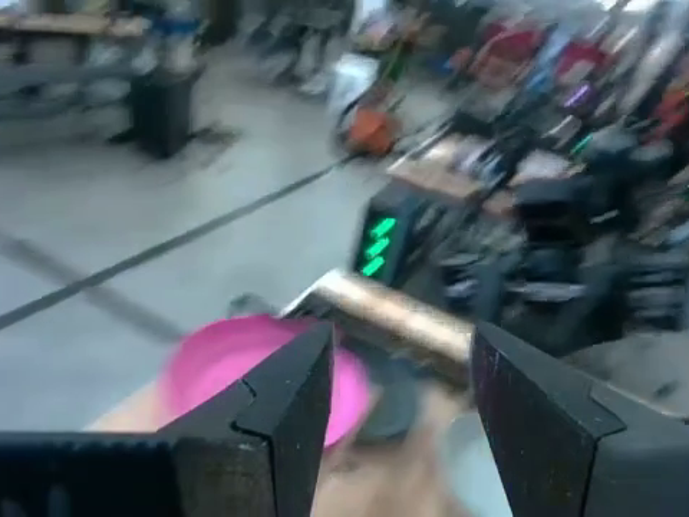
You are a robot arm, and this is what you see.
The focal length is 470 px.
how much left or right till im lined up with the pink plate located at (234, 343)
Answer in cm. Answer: 15.4 cm left.
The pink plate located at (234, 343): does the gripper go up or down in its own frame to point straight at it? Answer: Down.
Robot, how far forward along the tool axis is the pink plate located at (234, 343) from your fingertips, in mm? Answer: 348 mm.
